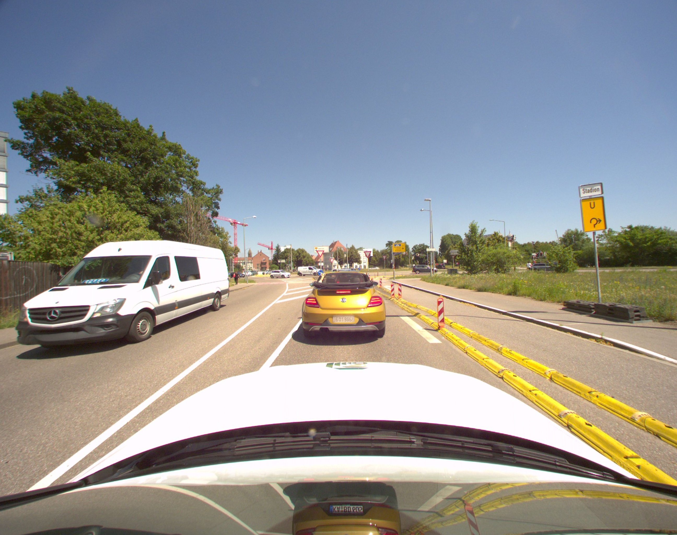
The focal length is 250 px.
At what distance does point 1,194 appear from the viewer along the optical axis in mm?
47479

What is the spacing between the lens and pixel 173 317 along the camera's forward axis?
7279 millimetres

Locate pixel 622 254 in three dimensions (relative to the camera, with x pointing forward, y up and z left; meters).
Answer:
(54.49, 2.56, -60.00)

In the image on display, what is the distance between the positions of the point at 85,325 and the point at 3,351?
202 cm

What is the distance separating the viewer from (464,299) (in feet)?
35.3

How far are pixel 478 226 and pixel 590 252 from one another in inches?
1910

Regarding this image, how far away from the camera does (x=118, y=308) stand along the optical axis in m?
5.69

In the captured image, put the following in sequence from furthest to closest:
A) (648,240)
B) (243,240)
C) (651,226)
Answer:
(651,226), (648,240), (243,240)

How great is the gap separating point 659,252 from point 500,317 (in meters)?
69.5

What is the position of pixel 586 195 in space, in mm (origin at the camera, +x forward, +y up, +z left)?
(6793, 1872, -6526)

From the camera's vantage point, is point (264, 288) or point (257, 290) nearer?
point (257, 290)

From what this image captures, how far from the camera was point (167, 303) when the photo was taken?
6.95 metres

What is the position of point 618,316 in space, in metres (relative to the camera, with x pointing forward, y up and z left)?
(6.22, -1.22, -6.75)

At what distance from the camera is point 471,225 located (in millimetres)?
28165

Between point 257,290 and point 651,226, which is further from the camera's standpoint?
point 651,226

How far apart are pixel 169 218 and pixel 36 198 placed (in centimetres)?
719

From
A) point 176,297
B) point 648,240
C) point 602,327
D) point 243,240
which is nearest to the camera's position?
point 602,327

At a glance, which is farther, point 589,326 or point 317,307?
point 589,326

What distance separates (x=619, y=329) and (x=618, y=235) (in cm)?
6687

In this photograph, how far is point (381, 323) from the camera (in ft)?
16.8

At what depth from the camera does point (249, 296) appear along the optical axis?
15.6 metres

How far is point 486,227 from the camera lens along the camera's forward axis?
27448 mm

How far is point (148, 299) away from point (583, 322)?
34.7 ft
